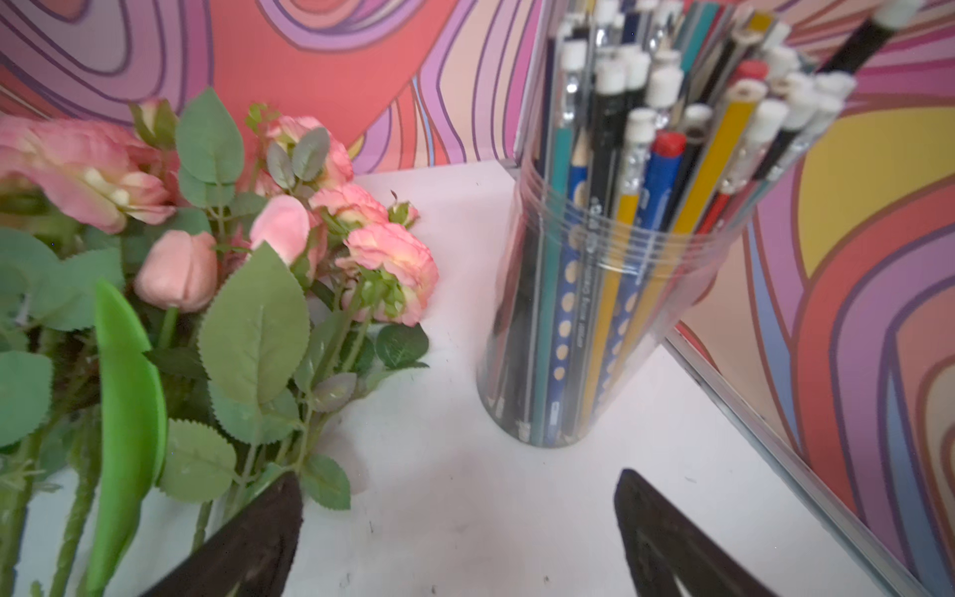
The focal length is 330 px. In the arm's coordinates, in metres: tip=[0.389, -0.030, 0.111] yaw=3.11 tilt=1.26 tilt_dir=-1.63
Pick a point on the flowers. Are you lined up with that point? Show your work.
Flowers: pixel (387, 259)
Going straight down, the gripper lands at: (444, 562)
Gap right in the picture ≈ -0.048 m
Gap up in the picture ≈ 0.144 m
Picture right, in the arm's axes = (cos(yaw), sin(yaw)) = (cos(3.11), sin(3.11)) = (-1.000, 0.032)
Picture up, in the arm's axes = (-sin(yaw), cos(yaw)) = (-0.032, -1.000)
Move = gap right · picture right + gap up · picture up = -0.048 · (-1.000, 0.032) + 0.144 · (-0.032, -1.000) = (0.043, -0.146) m
Goal = tip + move = (0.389, -0.030) + (0.043, -0.146) = (0.432, -0.176) m
Distance to move = √(0.043² + (-0.146)²) = 0.152 m
Lined up (within 0.02 m)? 0.152 ≥ 0.02, so no
